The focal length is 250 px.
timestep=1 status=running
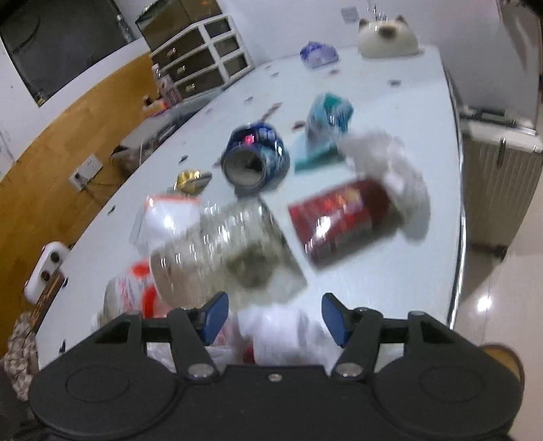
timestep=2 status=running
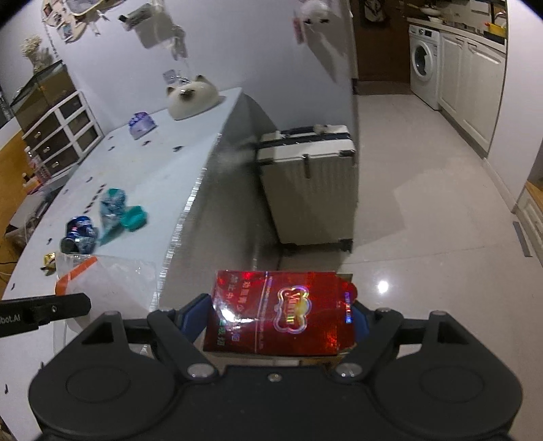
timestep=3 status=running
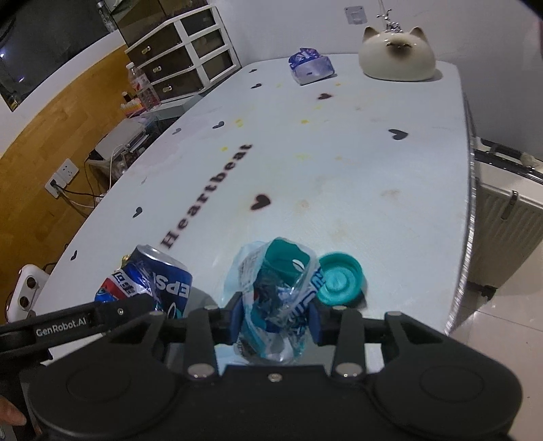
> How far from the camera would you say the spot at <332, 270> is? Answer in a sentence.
I'd estimate 0.232 meters.
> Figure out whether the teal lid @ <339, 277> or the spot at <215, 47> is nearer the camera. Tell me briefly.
The teal lid @ <339, 277>, I think.
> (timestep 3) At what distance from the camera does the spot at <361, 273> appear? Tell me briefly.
Looks like 0.209 meters.
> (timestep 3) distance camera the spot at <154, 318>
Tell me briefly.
Depth: 0.082 meters.
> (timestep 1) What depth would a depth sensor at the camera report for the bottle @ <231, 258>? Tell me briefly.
Maybe 0.191 meters.
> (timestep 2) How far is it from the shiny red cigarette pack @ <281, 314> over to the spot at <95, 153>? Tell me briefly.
Estimated: 1.093 meters.
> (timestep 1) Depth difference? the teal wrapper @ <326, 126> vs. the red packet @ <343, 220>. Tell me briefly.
Close to 0.073 meters.
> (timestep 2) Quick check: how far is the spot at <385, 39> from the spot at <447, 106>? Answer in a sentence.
My estimate is 1.148 meters.
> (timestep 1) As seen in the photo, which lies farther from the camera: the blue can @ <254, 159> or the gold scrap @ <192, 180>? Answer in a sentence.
The gold scrap is the more distant one.
